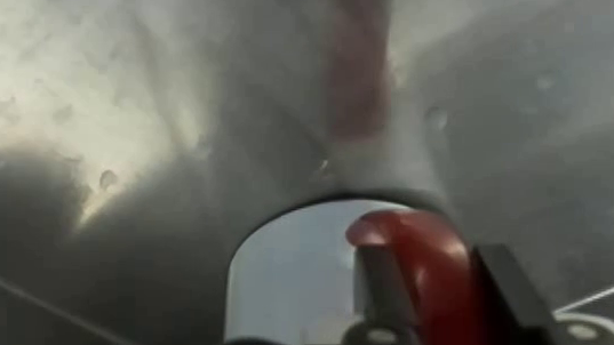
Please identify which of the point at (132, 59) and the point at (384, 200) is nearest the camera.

The point at (132, 59).

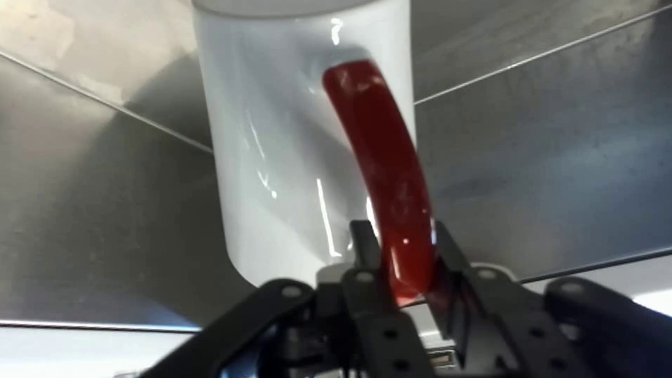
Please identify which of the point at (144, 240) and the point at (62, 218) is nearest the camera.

The point at (62, 218).

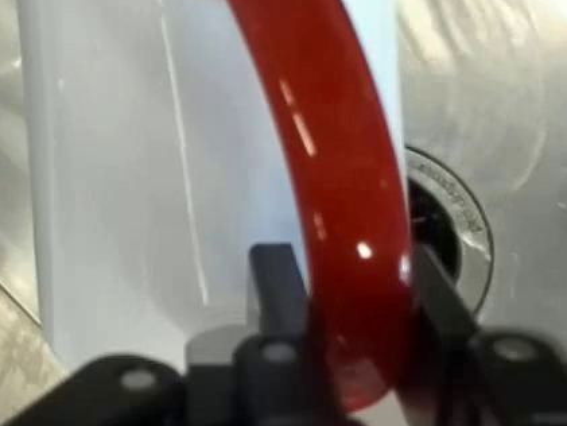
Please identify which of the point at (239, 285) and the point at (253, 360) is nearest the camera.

The point at (253, 360).

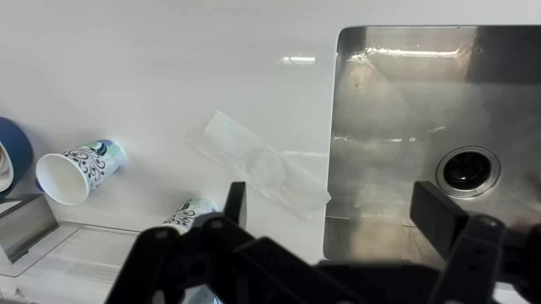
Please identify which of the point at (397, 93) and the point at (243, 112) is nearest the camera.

The point at (243, 112).

